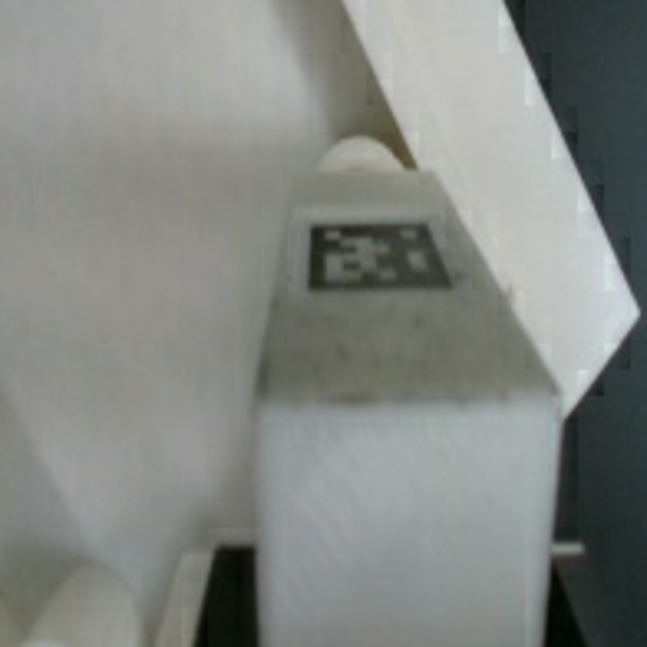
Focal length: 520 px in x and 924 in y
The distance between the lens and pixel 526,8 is 139 mm.
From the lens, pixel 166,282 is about 157 mm away.
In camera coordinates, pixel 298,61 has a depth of 146 mm.
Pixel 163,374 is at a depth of 160 mm.
